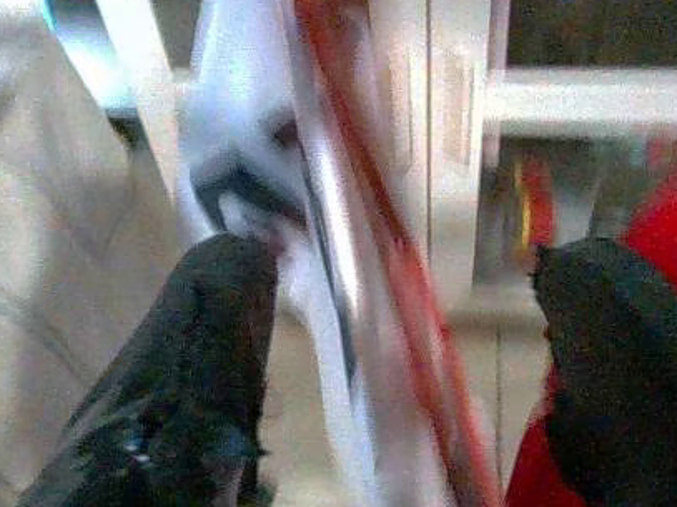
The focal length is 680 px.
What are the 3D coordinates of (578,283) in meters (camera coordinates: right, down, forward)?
(0.034, 0.004, 0.093)

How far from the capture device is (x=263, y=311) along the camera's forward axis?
3.46 inches

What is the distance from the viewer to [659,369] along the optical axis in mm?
67

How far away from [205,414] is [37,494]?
0.052 ft

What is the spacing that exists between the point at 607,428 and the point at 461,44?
0.697 m

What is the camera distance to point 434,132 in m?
0.803

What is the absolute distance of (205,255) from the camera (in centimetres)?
8.9

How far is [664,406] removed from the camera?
0.218 feet

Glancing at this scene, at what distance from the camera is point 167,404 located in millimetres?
65

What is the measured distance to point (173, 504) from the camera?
0.064 meters

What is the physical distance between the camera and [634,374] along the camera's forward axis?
7.2 cm

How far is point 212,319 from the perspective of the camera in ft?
0.246

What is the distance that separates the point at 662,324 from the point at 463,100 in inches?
28.96

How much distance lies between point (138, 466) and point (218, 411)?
1.0 centimetres

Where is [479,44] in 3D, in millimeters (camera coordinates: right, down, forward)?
(155, -230, 723)

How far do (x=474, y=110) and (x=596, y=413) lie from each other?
73.3cm

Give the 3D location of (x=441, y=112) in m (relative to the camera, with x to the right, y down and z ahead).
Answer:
(0.122, -0.167, 0.784)
